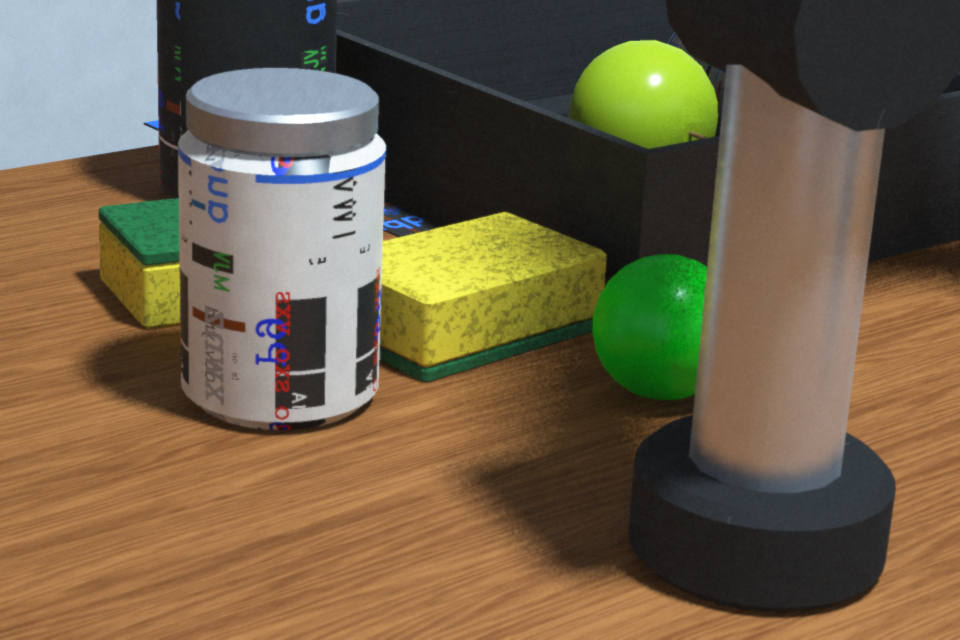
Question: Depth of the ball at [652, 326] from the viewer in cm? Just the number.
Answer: 72.6

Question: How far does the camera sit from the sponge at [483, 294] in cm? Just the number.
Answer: 76.9

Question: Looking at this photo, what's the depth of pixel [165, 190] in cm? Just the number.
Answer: 94.6

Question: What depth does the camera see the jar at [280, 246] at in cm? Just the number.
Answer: 68.4

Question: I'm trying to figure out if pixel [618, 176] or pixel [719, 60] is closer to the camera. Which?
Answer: pixel [719, 60]

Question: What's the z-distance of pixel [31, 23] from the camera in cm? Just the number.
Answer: 241.2

